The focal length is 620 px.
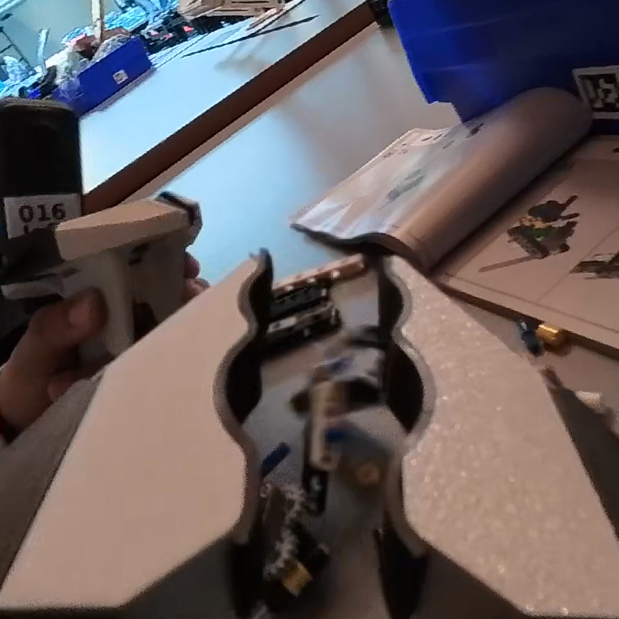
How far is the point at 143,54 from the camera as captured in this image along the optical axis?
2.051 metres

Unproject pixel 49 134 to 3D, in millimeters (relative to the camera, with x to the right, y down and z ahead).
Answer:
(-137, -93, 331)

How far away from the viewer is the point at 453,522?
7.2 cm

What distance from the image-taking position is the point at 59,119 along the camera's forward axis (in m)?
0.332

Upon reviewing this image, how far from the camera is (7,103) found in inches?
12.57

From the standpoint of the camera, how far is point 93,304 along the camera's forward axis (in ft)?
0.855

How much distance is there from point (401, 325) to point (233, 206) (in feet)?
1.576

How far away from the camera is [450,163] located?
0.337 m

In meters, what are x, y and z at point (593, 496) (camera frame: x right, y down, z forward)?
(0.035, 0.023, 0.075)

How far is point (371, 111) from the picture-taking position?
0.580 m

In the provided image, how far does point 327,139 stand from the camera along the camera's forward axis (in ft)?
1.907

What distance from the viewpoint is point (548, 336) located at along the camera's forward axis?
0.232 metres

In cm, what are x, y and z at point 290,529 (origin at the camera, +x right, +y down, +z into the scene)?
(-0.6, 7.1, 20.0)
